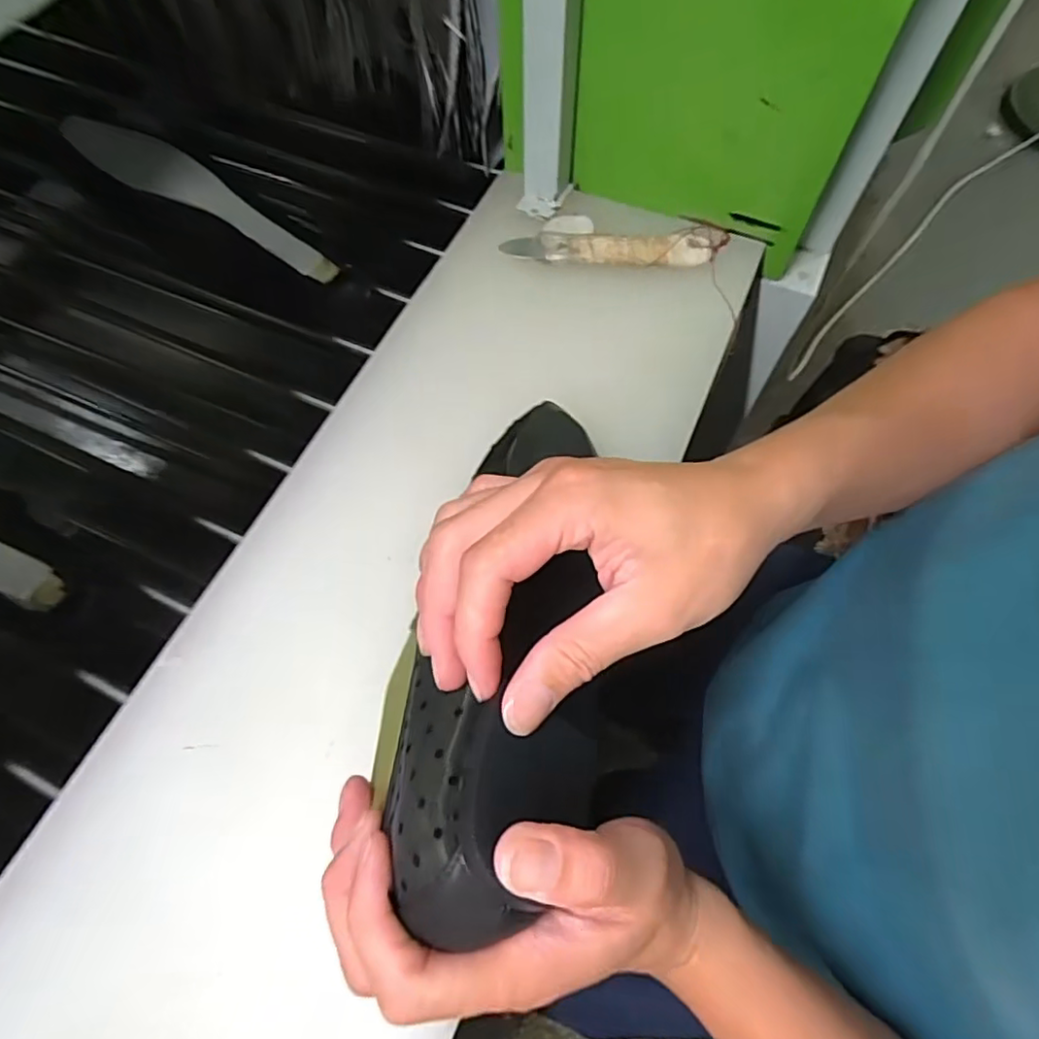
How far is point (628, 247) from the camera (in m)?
0.475
